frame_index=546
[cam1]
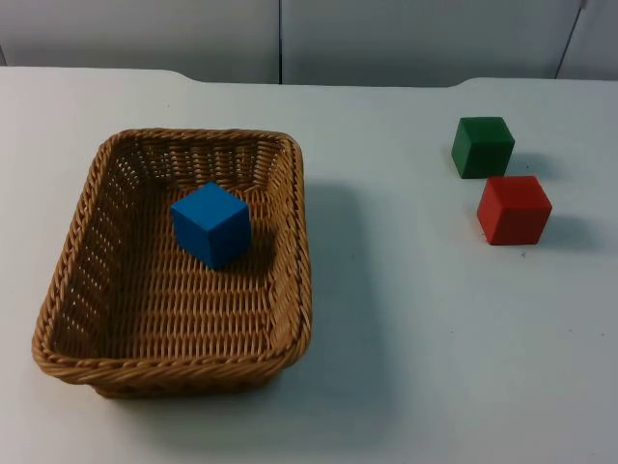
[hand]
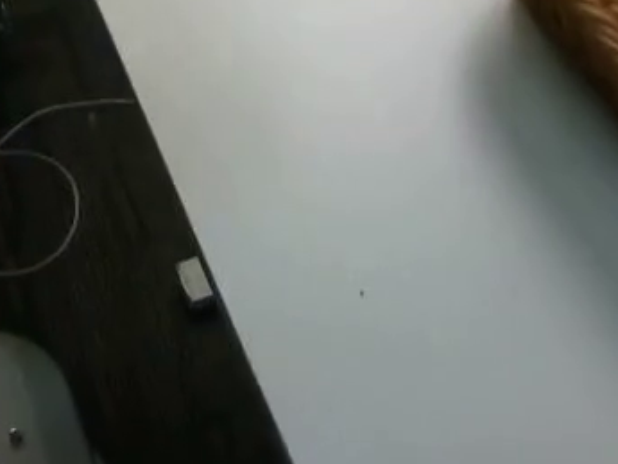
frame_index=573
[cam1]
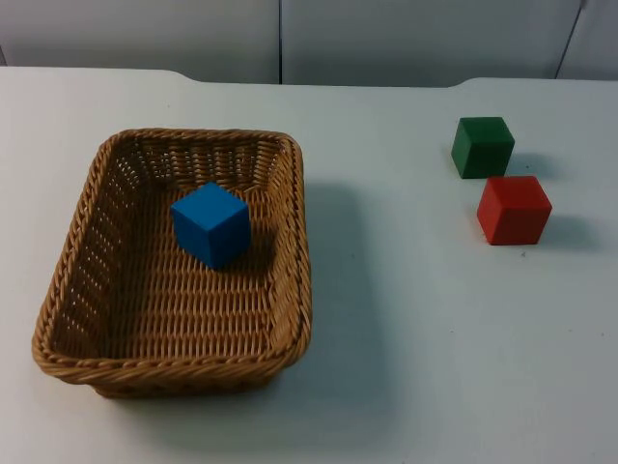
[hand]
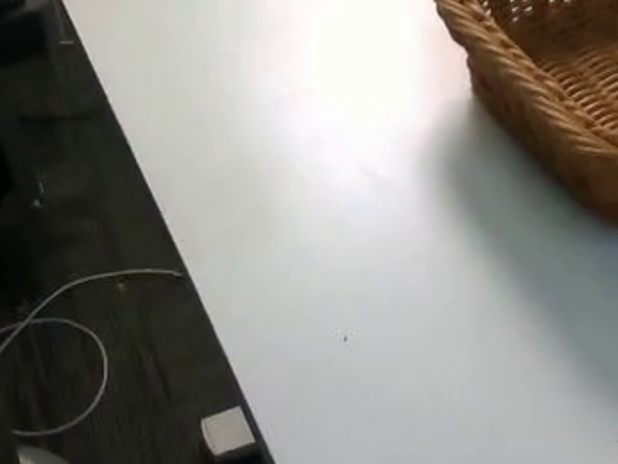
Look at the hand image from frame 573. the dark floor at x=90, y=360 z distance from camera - 140.7 centimetres.
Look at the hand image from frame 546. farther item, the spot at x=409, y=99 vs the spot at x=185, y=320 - The spot at x=185, y=320.
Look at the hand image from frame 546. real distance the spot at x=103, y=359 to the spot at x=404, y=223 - 82.5 centimetres.
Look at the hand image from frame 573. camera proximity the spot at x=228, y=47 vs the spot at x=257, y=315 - The spot at x=257, y=315.
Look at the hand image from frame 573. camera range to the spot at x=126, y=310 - 146.4 centimetres.
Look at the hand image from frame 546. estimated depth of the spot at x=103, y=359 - 122.9 centimetres.
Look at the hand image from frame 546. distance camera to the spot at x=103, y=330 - 124.9 centimetres.
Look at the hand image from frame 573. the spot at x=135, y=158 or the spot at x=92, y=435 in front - The spot at x=135, y=158.
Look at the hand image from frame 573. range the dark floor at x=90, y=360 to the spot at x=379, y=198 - 91.8 centimetres.
